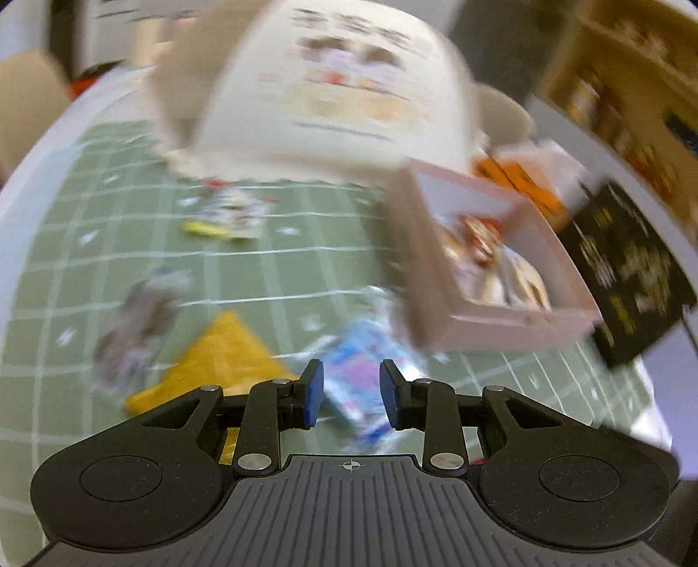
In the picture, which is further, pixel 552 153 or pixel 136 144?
pixel 552 153

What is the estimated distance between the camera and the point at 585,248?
0.373 meters

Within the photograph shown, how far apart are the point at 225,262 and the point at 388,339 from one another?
14.3cm

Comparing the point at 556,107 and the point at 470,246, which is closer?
the point at 470,246

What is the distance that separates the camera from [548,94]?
1.048 metres

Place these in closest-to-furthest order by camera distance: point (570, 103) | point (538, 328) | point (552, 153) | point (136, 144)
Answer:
point (538, 328) → point (136, 144) → point (552, 153) → point (570, 103)

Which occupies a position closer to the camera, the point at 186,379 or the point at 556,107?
the point at 186,379

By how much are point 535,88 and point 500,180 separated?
1157 mm

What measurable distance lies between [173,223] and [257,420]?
24.5 cm

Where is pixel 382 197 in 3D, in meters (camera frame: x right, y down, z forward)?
(0.039, -0.107, 0.371)

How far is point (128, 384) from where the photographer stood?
0.165 m

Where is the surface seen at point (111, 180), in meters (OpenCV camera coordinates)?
(-0.256, -0.117, 0.269)

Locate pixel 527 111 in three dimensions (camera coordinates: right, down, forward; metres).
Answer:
(0.791, -0.788, 1.132)

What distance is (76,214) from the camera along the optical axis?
22.7 cm

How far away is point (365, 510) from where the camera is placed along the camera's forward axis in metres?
0.046

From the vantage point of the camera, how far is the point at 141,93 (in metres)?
0.424

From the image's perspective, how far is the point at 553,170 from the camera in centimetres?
37.5

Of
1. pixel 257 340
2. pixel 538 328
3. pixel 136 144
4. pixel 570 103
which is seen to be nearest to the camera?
pixel 257 340

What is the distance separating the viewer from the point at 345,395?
0.201 m

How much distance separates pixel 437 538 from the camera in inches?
1.52

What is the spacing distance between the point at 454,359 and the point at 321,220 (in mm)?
179

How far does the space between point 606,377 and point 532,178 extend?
0.298 metres

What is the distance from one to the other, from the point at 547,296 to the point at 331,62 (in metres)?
0.374
